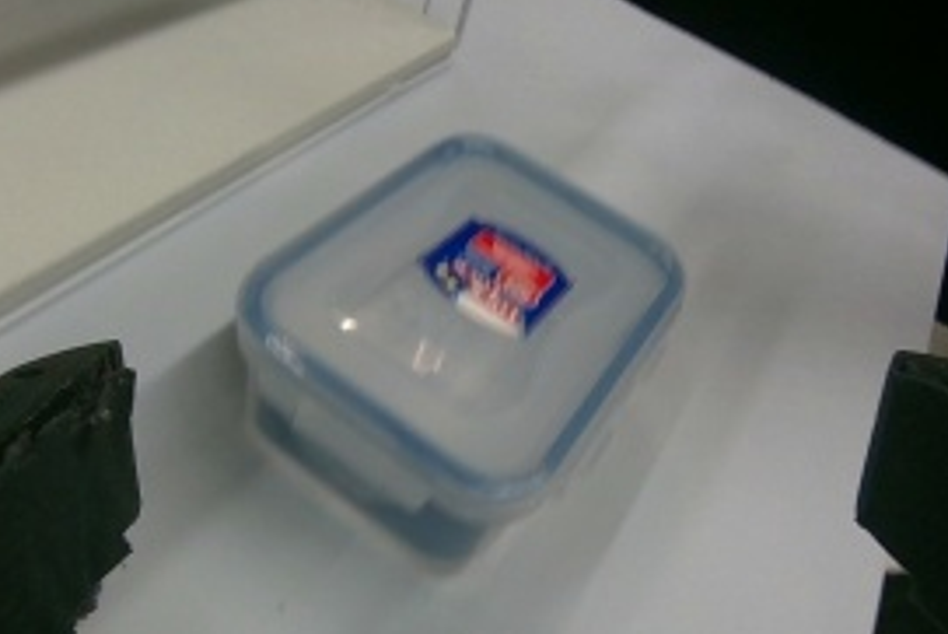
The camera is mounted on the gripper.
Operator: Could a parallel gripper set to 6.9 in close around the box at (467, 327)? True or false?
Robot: true
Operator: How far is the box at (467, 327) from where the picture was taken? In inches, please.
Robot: 7.7 in
